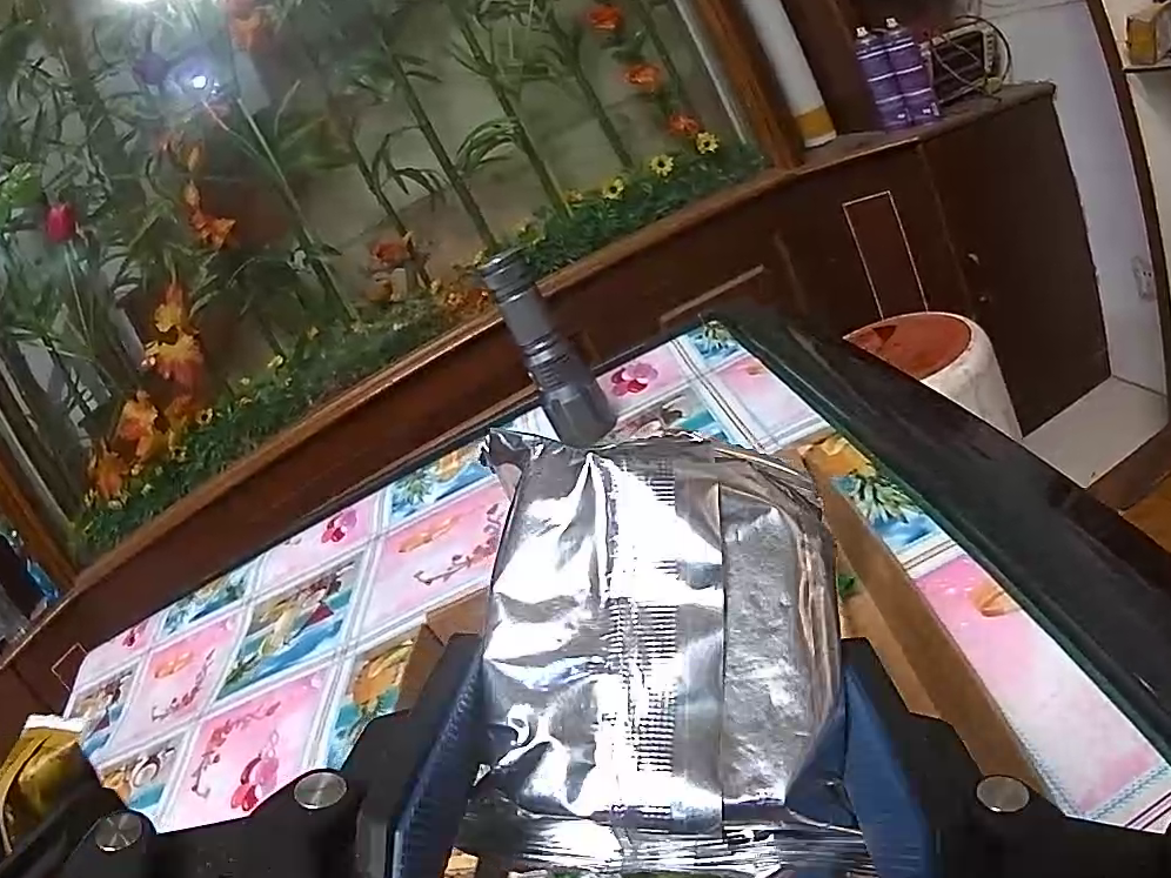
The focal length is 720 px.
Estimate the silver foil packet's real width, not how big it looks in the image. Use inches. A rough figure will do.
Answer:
2 in.
